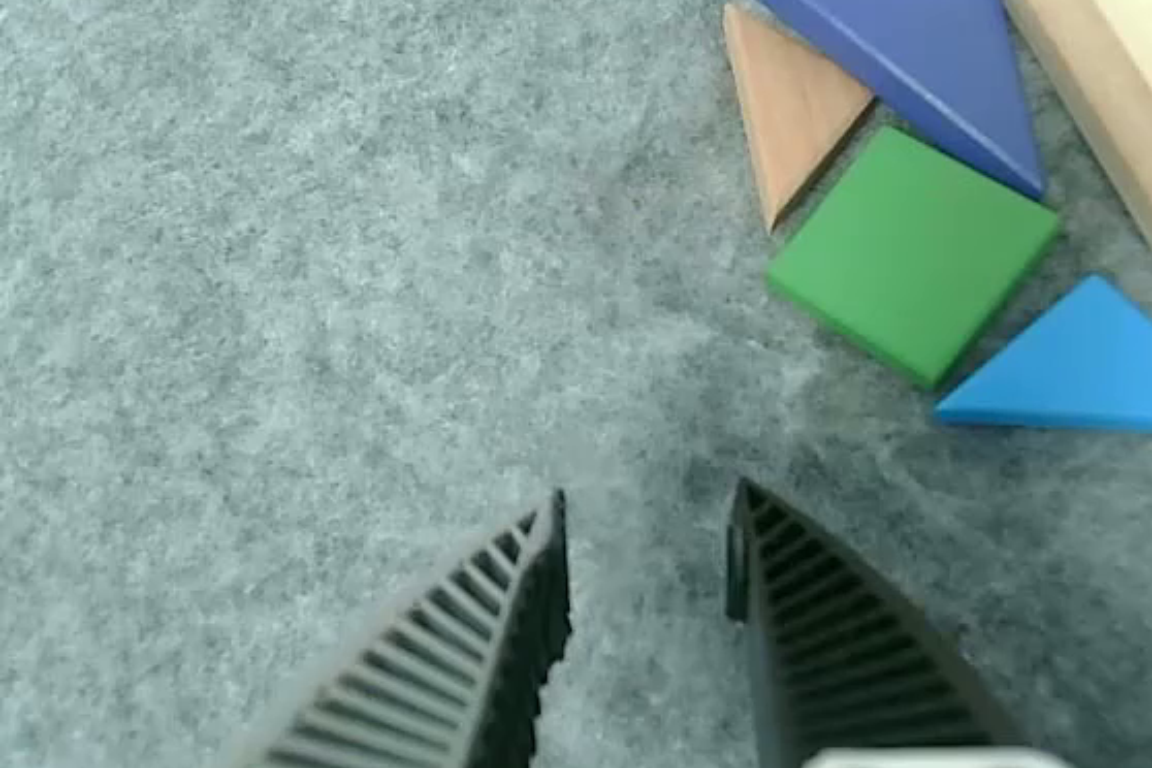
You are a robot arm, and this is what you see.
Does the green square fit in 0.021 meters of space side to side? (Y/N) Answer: N
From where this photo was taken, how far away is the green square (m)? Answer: 0.149
